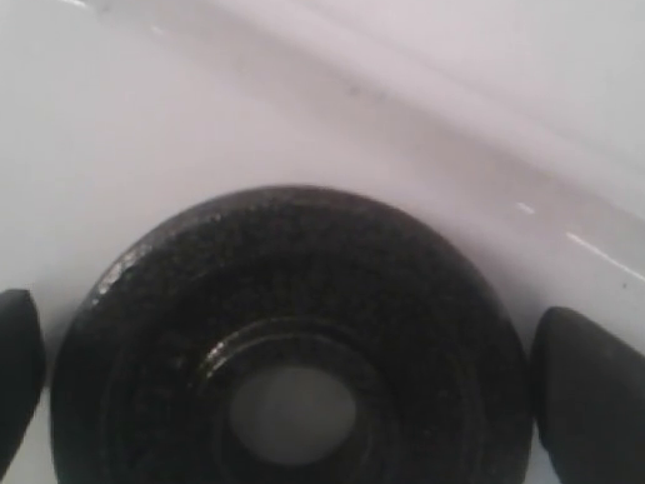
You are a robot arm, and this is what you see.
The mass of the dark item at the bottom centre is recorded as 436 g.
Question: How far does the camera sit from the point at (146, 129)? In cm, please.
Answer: 11.6 cm

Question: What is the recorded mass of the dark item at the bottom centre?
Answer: Its recorded mass is 436 g.

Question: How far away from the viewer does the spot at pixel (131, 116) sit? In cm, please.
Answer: 11.6 cm

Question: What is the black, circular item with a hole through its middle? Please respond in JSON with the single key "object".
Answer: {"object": "black ring-shaped disc"}

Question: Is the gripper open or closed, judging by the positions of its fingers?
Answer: Open, with fingers apart.

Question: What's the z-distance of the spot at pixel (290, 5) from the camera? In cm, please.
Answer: 11.4 cm

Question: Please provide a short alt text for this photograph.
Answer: A dark, round object with a central hole rests on a pale surface between two gripper fingers.

